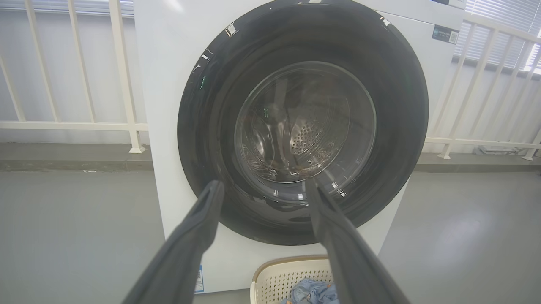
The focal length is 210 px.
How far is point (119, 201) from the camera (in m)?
0.92
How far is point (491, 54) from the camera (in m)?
1.35
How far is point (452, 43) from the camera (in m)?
0.40
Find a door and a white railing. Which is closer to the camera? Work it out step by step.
Door: pixel (203, 126), depth ≈ 35.6 cm
White railing: pixel (76, 125), depth ≈ 112.3 cm
Depths: 35.6 < 112.3
Closer to the camera: door
